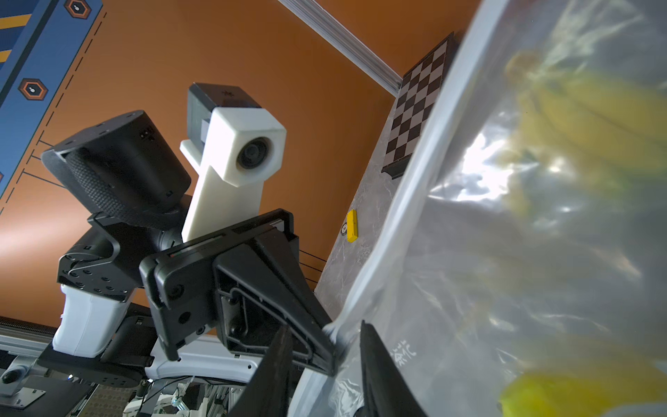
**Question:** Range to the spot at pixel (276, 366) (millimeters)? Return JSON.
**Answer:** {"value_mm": 71}

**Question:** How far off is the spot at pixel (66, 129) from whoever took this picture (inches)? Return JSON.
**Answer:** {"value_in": 21.6}

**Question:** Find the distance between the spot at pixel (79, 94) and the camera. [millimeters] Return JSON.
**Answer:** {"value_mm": 553}

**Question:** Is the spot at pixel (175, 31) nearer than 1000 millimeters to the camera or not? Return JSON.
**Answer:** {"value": true}

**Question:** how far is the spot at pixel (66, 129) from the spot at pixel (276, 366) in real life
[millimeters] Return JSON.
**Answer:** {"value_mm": 792}

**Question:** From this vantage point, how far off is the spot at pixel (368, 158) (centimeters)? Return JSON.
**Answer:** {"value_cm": 81.6}

